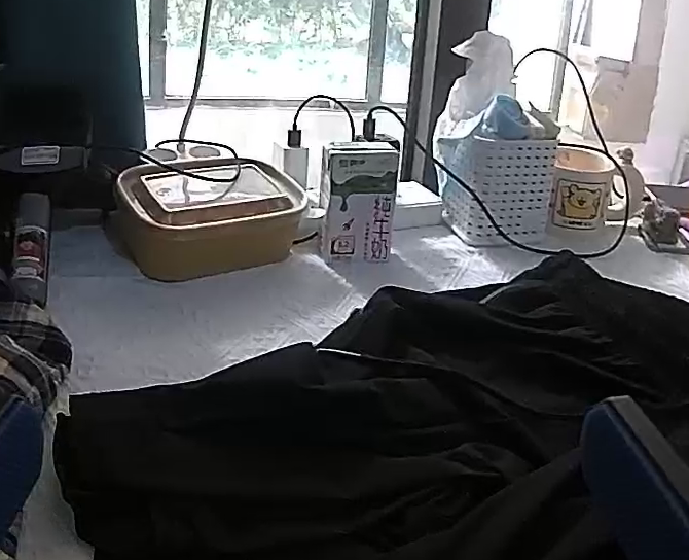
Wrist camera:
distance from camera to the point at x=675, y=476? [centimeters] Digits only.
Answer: 8.4
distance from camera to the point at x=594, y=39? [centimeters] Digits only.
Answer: 223.3
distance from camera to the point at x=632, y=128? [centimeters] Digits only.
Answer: 228.5
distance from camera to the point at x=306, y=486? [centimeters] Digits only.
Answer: 31.5
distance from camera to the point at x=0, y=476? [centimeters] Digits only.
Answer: 9.0
